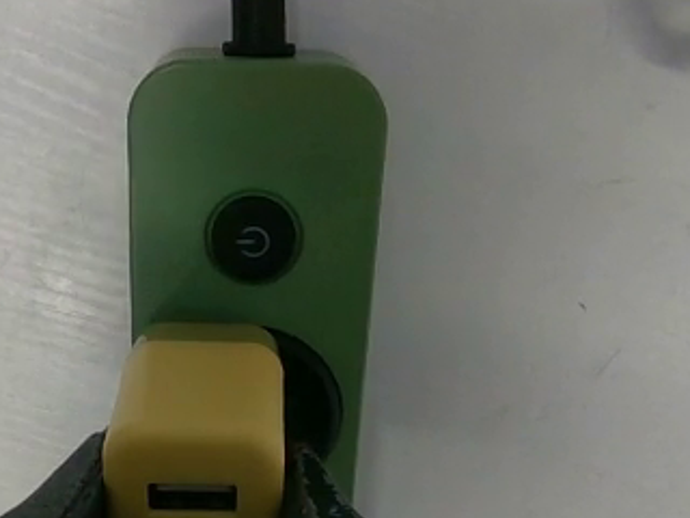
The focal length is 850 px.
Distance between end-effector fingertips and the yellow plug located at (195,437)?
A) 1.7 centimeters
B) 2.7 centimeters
B
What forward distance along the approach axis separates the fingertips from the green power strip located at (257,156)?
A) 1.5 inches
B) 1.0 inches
A
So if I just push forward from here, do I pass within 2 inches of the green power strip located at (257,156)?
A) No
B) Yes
B
